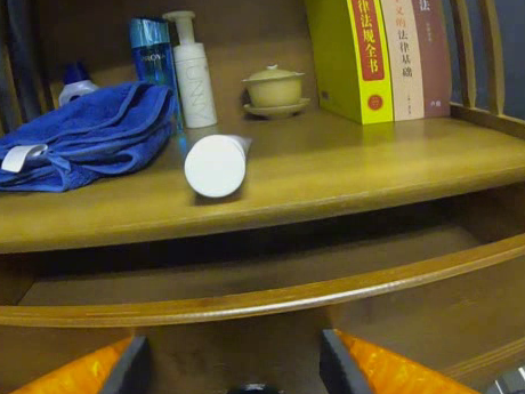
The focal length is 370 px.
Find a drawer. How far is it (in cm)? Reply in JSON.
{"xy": [268, 305], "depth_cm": 13.7}
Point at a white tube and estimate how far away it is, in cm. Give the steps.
Position in the image: (217, 163)
Edge pixels: (184, 167), (245, 167)
Size in pixels = 245 - 184 = 61 px
Real size ≈ 3.9 cm
Depth = focal length × real size / size in pixels = 370 × 3.9 / 61 = 23.7 cm
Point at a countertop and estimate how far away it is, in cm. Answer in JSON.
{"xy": [360, 175], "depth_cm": 25.2}
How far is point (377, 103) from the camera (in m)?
0.390
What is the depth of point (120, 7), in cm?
49.3
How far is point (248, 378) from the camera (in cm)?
14.9
